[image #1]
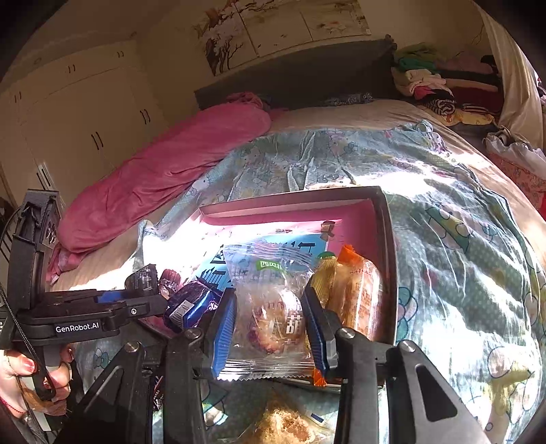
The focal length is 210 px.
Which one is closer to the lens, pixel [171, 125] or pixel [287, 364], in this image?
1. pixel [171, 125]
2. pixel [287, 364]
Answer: 2.
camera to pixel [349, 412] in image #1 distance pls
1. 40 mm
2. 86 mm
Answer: 1.
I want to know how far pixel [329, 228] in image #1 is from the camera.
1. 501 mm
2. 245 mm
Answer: 2.
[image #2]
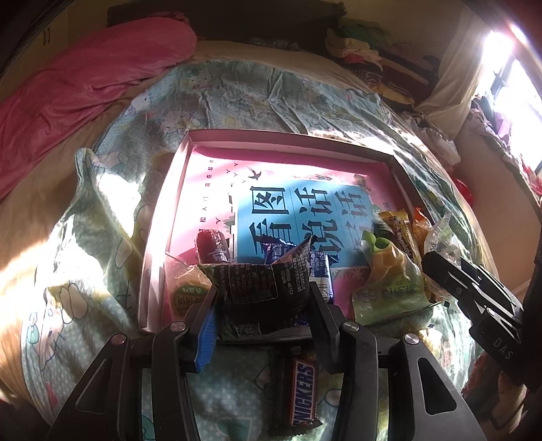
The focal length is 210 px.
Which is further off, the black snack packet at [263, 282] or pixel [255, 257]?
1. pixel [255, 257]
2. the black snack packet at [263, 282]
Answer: 1.
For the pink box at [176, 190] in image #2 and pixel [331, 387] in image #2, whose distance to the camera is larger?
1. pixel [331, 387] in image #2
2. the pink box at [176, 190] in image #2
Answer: 2.
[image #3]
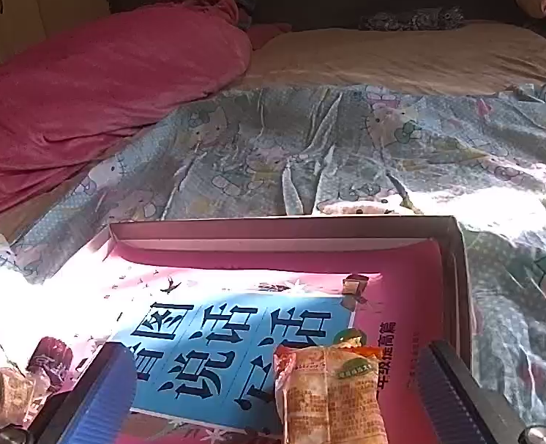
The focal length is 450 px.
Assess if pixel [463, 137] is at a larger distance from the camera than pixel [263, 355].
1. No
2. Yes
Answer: 2.
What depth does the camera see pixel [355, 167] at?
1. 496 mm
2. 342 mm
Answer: 1.
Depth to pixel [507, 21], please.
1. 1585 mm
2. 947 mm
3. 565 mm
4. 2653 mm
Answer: 1.
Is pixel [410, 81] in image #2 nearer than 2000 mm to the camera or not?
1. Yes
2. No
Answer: 1.
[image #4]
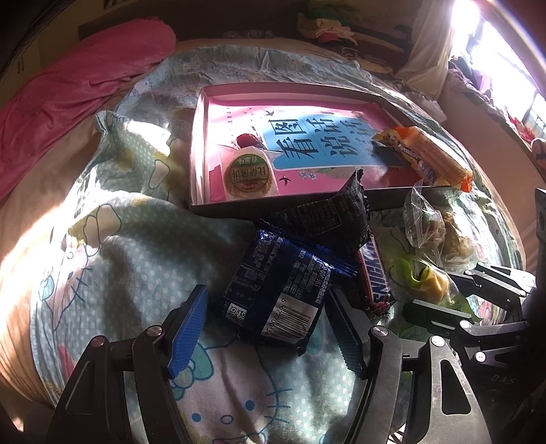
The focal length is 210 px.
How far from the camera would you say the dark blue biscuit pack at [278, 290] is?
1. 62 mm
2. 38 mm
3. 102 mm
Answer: 3.
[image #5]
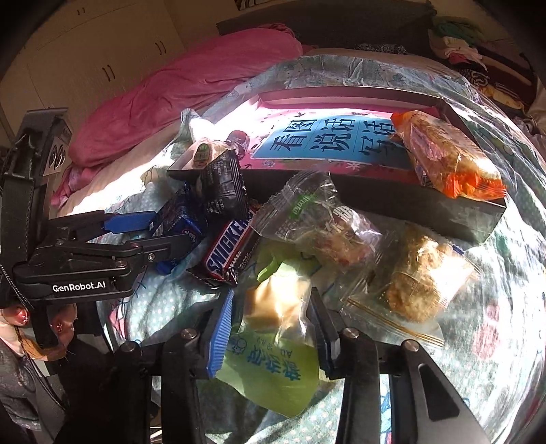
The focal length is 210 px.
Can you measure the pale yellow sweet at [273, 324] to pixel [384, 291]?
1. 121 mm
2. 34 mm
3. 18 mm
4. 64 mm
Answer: 4.
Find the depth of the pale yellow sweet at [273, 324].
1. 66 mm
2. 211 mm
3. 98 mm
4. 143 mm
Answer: 3.
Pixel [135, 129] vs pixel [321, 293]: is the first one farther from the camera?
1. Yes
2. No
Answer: 1.
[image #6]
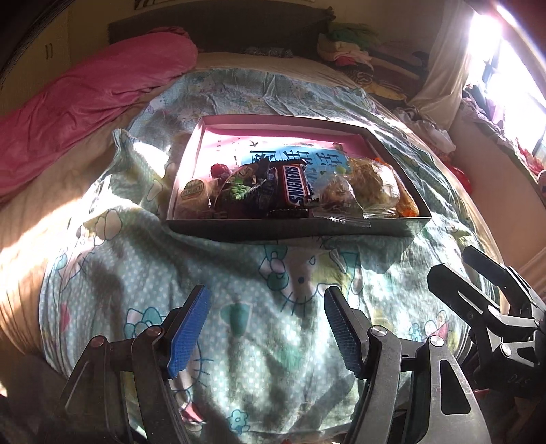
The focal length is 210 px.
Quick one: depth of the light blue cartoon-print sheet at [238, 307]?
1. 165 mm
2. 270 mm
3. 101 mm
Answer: 1.
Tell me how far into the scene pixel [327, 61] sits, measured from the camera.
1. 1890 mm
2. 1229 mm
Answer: 2.
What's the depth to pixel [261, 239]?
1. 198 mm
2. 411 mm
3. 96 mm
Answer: 1.
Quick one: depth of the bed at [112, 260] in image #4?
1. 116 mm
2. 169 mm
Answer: 1.
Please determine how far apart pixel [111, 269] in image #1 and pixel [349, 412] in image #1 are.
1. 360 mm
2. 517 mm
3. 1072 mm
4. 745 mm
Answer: 2.
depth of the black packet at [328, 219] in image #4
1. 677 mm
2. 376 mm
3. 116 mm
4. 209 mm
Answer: 3.
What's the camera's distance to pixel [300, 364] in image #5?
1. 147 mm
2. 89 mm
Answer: 2.
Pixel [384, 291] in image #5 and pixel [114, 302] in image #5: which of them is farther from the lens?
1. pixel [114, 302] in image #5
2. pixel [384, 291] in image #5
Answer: 1.
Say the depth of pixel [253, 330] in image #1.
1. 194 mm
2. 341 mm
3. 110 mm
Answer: 3.
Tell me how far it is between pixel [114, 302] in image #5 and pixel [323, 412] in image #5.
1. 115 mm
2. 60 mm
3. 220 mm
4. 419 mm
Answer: 3.
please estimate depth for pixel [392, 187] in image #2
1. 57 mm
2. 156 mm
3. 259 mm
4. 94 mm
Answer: 3.
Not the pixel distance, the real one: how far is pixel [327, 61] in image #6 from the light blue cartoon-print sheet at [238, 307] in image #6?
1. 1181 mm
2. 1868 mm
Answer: 2.
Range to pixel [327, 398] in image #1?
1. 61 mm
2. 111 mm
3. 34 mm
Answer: 2.
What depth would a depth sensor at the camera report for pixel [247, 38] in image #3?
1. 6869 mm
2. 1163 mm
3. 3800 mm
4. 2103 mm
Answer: 2.
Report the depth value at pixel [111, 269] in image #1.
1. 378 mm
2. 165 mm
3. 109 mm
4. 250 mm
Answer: 1.
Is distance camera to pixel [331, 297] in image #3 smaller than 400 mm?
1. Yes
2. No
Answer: 1.
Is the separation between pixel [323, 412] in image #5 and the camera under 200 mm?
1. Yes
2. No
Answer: 1.
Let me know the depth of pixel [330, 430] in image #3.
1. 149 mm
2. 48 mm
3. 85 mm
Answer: 1.
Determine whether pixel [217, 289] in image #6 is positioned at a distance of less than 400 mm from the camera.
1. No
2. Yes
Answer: 2.
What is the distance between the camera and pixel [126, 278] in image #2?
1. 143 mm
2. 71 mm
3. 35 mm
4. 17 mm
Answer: 1.
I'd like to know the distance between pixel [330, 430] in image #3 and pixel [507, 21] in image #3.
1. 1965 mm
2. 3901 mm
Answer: 1.
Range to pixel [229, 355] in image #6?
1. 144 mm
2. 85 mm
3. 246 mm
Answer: 1.
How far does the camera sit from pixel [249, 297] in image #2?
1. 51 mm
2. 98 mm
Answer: 2.
